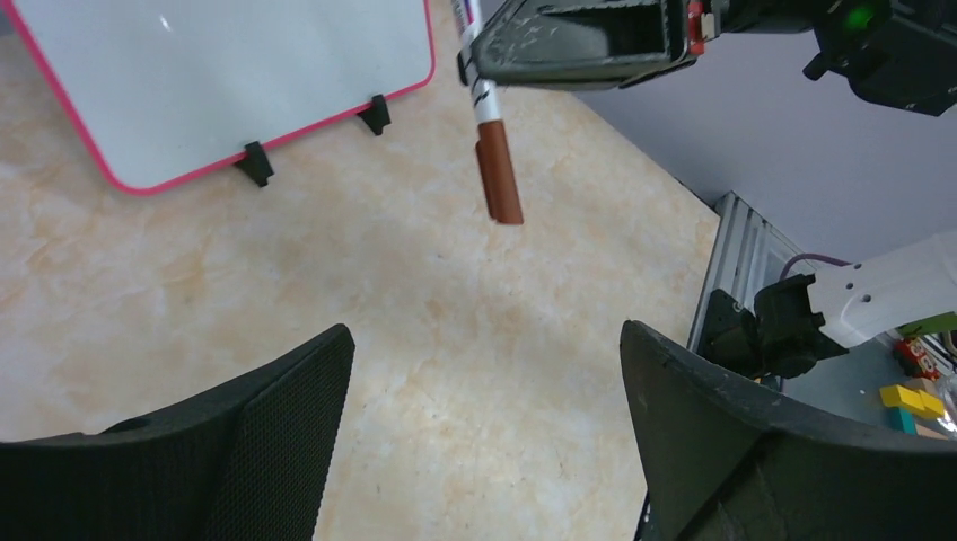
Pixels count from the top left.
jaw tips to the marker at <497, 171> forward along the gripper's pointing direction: 7.4 centimeters
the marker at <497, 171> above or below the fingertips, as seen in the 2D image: above
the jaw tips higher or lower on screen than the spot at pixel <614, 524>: higher
